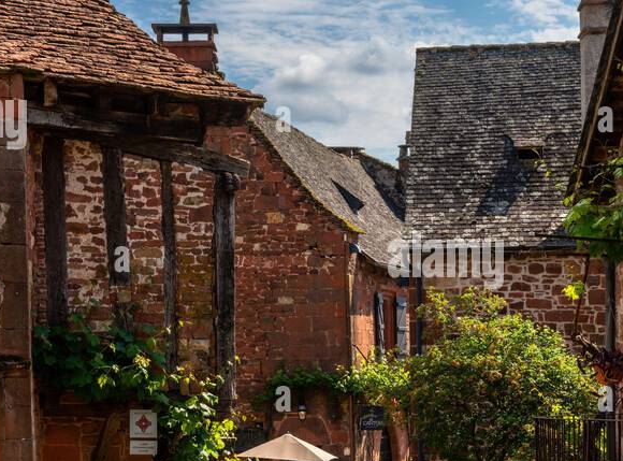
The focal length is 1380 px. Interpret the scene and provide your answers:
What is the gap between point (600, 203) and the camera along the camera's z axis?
14290 mm

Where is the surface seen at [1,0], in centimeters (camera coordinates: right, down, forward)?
(-334, -248, 1553)

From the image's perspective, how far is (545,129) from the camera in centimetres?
2900

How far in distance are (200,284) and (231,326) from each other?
11.2 meters

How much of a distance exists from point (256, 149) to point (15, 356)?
1522 cm

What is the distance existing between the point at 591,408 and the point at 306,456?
6912 mm

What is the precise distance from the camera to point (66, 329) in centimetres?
1492

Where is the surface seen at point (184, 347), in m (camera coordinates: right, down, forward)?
(-2.49, 2.31, 27.32)

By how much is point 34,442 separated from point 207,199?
43.0 ft

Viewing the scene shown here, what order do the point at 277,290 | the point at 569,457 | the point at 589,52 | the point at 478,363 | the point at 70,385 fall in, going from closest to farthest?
the point at 569,457, the point at 70,385, the point at 478,363, the point at 589,52, the point at 277,290

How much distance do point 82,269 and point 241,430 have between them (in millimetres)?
5358

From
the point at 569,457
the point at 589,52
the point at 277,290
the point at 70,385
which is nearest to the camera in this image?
the point at 569,457

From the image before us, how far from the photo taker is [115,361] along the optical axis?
1504 centimetres

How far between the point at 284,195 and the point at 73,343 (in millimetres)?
14402

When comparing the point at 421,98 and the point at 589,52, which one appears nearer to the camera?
the point at 589,52

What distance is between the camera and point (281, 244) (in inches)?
1138

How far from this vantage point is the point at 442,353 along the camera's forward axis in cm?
2026

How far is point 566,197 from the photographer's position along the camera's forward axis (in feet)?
45.7

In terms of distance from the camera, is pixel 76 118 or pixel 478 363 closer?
pixel 76 118

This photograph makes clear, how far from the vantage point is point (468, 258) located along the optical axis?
26.3 m

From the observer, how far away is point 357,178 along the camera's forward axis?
40.1 m

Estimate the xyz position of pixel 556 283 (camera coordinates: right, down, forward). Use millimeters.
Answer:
(4592, 977, 25489)
